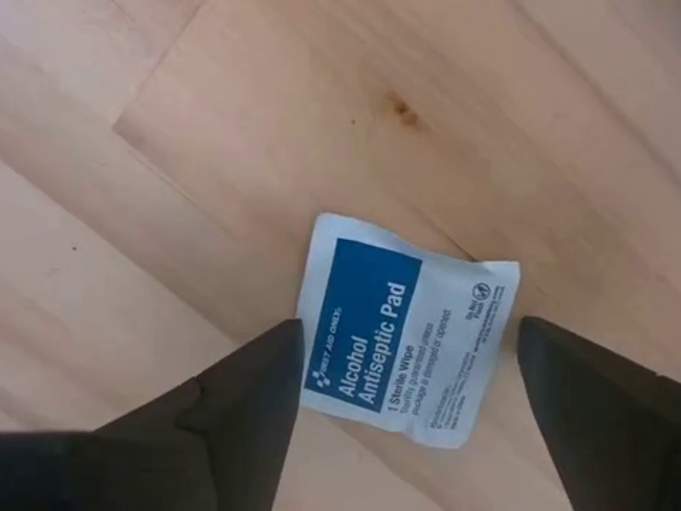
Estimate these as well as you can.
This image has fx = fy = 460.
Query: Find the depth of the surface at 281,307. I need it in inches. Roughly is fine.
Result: About 4in from the camera.
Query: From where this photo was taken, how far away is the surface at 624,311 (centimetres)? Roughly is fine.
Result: It's roughly 11cm from the lens.
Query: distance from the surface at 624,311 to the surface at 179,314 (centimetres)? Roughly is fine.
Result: Best guess: 11cm.
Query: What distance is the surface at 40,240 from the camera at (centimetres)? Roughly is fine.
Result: I'd say 11cm.
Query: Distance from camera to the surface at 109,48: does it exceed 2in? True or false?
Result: True.
